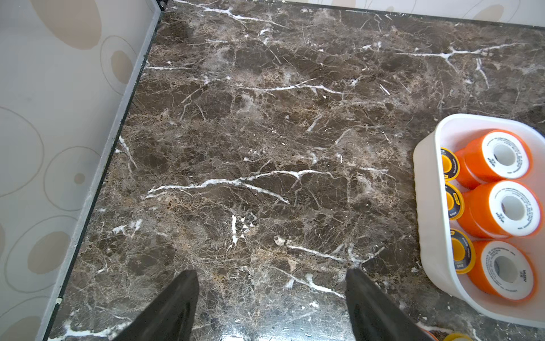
Of the spot at pixel <321, 41> and the spot at pixel <307, 137>, the one with the larger depth is the spot at pixel <321, 41>.
Of the spot at pixel <426, 212> and the spot at pixel <76, 180>, the one with the larger depth is the spot at pixel <76, 180>.
The camera depth at the spot at pixel <414, 205> is 30.8 cm.
As the crow flies, the spot at pixel <331, 177> to the spot at pixel <414, 205> is 13.7 cm.
The spot at pixel <331, 177> sits 31.9 cm from the camera.
The spot at pixel <353, 205> lies at roughly 30.7 cm from the camera.
